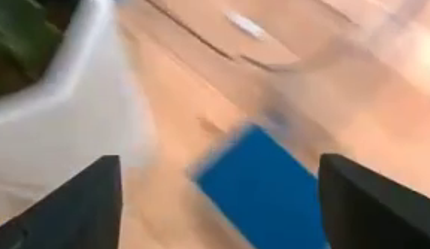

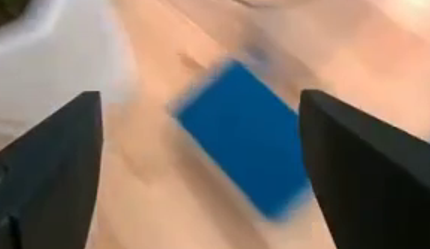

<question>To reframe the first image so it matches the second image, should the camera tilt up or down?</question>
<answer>down</answer>
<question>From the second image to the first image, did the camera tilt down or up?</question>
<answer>up</answer>
